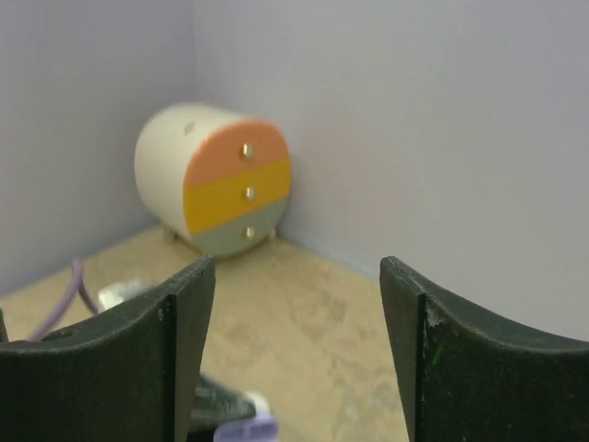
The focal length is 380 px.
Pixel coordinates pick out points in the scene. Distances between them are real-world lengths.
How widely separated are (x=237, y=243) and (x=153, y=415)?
59.6 cm

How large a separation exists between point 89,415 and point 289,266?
0.64 meters

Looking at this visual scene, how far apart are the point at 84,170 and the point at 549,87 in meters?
0.72

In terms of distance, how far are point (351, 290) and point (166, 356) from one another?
0.57 metres

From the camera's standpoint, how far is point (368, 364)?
51.6 centimetres

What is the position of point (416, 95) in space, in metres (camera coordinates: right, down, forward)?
(0.176, -0.181, 0.539)

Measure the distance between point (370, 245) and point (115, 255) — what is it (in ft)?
1.55

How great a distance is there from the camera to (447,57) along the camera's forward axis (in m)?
0.49

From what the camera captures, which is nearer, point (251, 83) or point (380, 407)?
point (380, 407)

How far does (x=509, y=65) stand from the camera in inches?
17.99

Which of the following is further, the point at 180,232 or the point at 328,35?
the point at 180,232

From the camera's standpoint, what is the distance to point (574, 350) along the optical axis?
44 millimetres

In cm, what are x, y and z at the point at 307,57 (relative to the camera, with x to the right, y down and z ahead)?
(2.2, -27.1, 62.2)

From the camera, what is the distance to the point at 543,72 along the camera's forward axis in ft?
1.44

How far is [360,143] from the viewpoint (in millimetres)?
622

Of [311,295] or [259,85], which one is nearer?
[311,295]

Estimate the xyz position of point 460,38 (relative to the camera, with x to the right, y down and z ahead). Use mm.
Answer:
(214, -235, 479)

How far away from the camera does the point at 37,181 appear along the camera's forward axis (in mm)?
621

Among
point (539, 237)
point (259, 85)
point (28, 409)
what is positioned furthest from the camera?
point (259, 85)

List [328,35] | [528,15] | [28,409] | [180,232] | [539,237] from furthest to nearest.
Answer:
[180,232] > [328,35] > [539,237] > [528,15] > [28,409]

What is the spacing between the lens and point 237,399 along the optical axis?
27.6cm

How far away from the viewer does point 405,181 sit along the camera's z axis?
0.60m

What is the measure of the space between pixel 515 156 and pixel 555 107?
7.2cm
